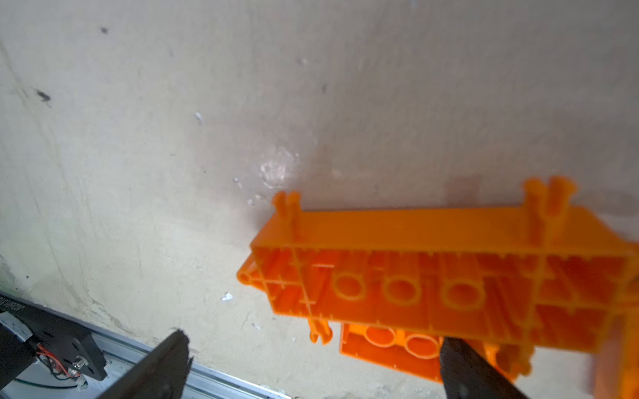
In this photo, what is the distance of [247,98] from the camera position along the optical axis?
0.087m

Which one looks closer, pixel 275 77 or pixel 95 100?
pixel 275 77

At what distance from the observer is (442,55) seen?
6.7 cm

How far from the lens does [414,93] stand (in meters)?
0.073

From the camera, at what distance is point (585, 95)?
0.063 metres

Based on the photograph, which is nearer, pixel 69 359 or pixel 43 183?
pixel 43 183

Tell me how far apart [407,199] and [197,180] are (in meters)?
0.086

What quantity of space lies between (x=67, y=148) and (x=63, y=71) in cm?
3.9

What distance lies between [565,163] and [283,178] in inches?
3.33

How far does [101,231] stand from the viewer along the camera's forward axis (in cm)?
15.1

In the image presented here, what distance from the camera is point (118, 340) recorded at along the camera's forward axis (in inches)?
8.88

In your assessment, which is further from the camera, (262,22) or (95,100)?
(95,100)

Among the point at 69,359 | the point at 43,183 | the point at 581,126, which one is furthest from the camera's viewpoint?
the point at 69,359

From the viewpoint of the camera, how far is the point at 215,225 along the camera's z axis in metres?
0.121

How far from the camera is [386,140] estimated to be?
0.266 feet

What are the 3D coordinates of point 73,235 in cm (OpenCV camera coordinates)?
(-15.7, 2.1, 16.2)

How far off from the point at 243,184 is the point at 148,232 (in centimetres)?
7.3

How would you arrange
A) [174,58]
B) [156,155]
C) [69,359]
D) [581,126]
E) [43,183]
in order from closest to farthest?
[581,126] < [174,58] < [156,155] < [43,183] < [69,359]

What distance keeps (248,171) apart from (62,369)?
352 mm

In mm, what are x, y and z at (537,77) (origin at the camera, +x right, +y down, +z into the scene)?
(53, -28, 64)

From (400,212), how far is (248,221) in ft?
0.211

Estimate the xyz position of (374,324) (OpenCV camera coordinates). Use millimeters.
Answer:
(18, 38, 84)

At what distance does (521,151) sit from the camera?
2.85 inches
